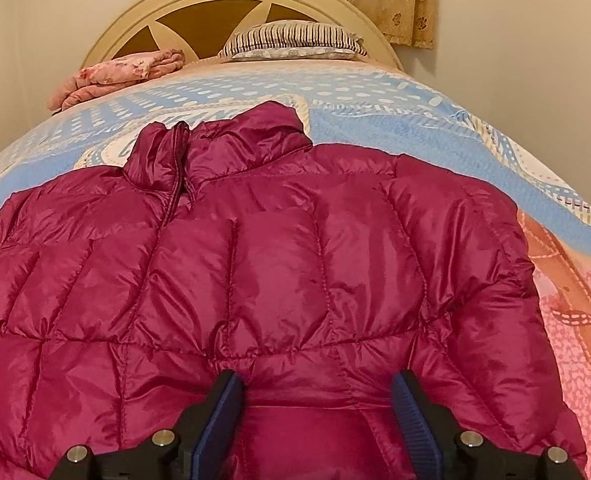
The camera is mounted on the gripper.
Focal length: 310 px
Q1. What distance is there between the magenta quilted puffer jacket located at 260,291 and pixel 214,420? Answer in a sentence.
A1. From the magenta quilted puffer jacket located at 260,291 to pixel 214,420 it is 3 in.

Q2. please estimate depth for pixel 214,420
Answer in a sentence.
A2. The photo places pixel 214,420 at a depth of 3 in.

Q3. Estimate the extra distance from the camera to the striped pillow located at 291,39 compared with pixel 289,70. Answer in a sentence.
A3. The depth of the striped pillow located at 291,39 exceeds that of pixel 289,70 by 13 in.

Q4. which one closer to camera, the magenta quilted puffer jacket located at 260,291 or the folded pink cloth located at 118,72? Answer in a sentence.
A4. For the magenta quilted puffer jacket located at 260,291 versus the folded pink cloth located at 118,72, closer to the camera is the magenta quilted puffer jacket.

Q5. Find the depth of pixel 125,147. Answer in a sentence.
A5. Looking through the camera, pixel 125,147 is about 15 in away.

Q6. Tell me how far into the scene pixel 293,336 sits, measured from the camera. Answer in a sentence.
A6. The camera is separated from pixel 293,336 by 5 in.

